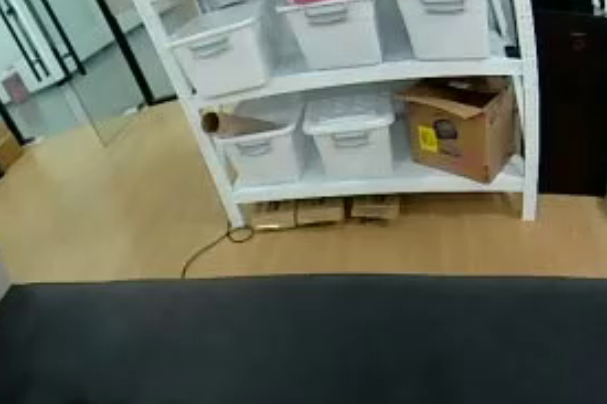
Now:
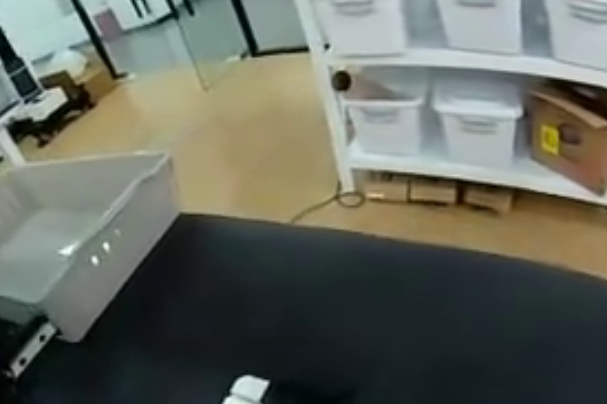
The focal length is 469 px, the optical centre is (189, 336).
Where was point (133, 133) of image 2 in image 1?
[40, 197]
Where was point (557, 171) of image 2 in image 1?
[440, 167]
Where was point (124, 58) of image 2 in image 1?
[32, 121]
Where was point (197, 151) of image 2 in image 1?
[97, 208]
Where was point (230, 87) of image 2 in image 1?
[128, 140]
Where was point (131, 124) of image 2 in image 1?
[38, 188]
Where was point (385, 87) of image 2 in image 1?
[258, 119]
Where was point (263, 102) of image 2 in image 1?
[158, 151]
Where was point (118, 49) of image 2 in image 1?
[26, 113]
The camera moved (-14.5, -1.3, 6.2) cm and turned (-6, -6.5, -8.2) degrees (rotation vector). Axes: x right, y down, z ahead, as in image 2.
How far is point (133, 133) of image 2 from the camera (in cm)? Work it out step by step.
Same point in image 1: (40, 197)
Lens distortion: too large to triangulate
Estimated depth ≈ 283.6 cm
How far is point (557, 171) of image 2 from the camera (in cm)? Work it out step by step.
Same point in image 1: (440, 167)
Lens distortion: too large to triangulate
Estimated depth ≈ 112.2 cm
